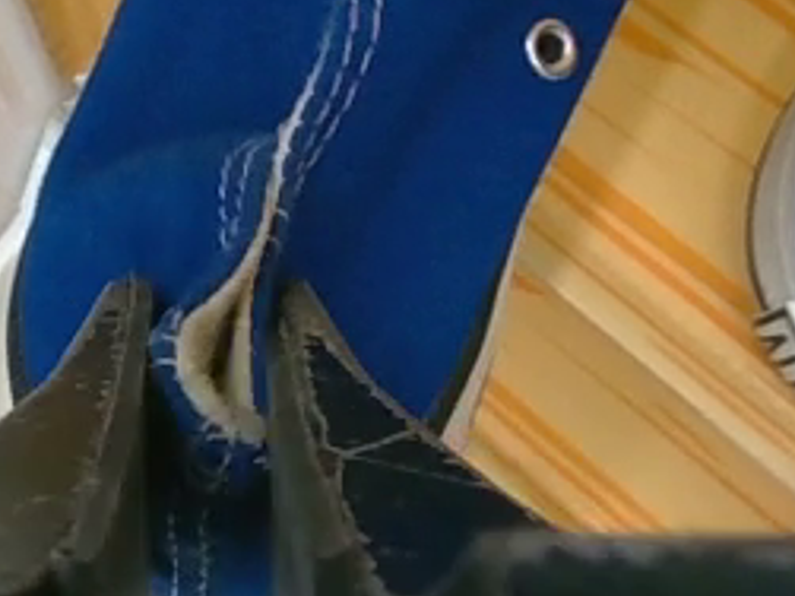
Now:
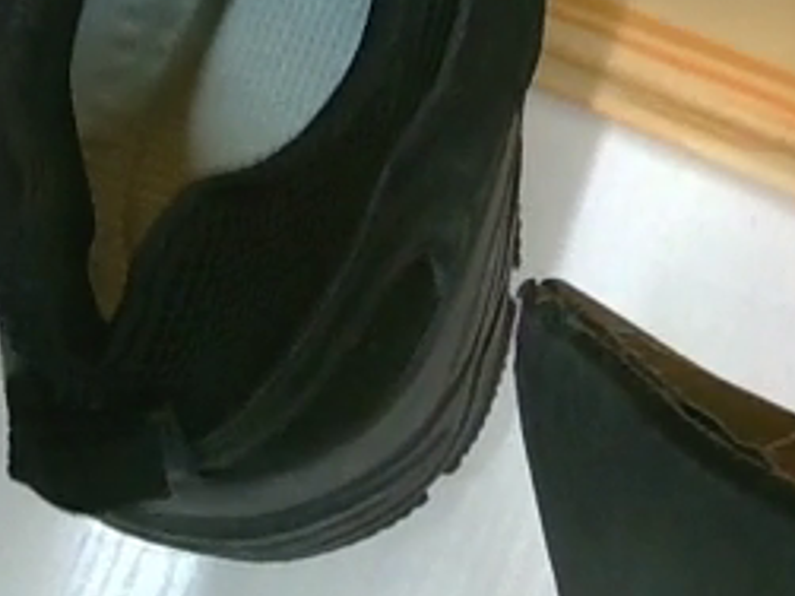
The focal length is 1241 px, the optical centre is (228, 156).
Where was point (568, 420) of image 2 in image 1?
on the gripper
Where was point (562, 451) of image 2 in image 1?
on the gripper
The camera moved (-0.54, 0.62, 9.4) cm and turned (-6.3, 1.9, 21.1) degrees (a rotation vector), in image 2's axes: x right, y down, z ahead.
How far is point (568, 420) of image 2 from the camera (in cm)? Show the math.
Match in image 1: it moves with the camera, so can't triangulate
Estimated depth ≈ 12.6 cm
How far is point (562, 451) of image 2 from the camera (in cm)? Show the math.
Match in image 1: it moves with the camera, so can't triangulate
Estimated depth ≈ 12.9 cm
